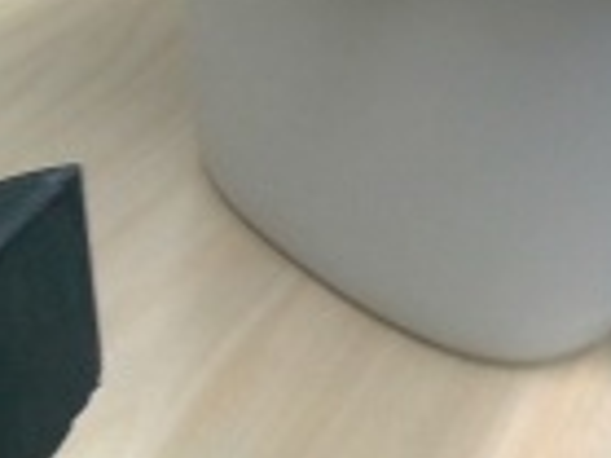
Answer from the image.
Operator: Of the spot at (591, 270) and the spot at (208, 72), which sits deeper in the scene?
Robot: spot at (208, 72)
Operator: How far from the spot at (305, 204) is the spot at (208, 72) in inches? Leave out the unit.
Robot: 2.1
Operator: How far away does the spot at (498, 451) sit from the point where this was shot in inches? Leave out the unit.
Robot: 10.6
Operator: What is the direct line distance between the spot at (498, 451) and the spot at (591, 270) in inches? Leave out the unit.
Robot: 2.2
